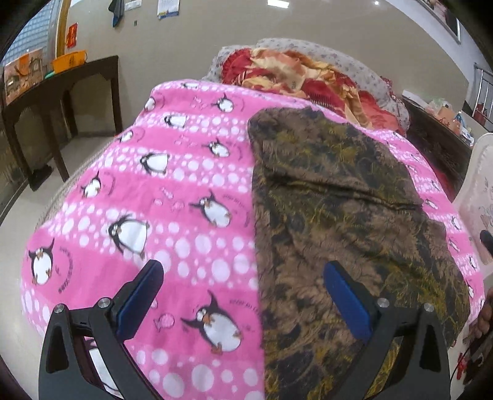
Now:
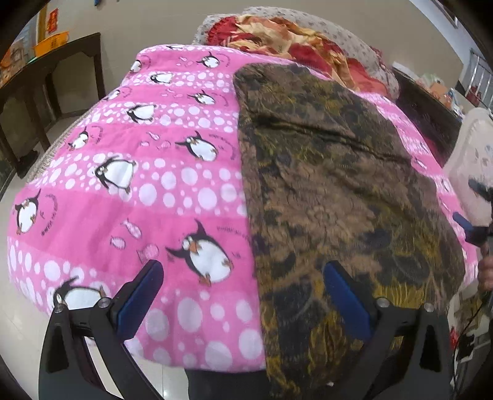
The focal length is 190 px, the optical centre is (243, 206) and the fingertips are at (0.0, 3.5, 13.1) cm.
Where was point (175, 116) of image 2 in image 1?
[188, 170]
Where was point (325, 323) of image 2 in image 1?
[322, 385]
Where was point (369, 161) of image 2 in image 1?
[381, 218]
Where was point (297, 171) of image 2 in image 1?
[309, 237]
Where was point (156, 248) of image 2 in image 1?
[172, 318]
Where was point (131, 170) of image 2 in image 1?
[144, 232]
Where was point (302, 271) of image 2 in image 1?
[306, 341]
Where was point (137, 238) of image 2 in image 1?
[154, 307]
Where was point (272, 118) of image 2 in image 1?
[286, 177]
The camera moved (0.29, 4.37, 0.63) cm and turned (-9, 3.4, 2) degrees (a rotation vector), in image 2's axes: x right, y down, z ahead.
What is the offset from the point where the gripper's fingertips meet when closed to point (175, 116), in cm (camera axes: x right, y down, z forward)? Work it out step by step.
Same point in image 1: (188, 170)
Lens distortion: too large to triangulate
Estimated depth: about 25.0 cm
Right of the camera: about -10.3 cm
Down from the camera: about -13.5 cm
Offset = (right, down, depth) - fingertips = (-10.3, -13.5, 25.0) - (0.0, 3.5, 13.1) = (-10.3, -17.0, 11.9) cm
If I closed now, would that point be between the fingertips? no
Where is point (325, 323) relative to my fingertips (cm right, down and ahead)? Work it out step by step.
Same point in image 1: (322, 385)
Lens distortion: too large to triangulate
Estimated depth: about 11.5 cm
Right of the camera: about 6.3 cm
Down from the camera: about 9.0 cm
Offset = (right, down, depth) - fingertips = (6.3, 9.0, 11.5) - (0.0, 3.5, 13.1) = (6.3, 5.5, -1.6) cm
If I closed now, would that point be between the fingertips? no
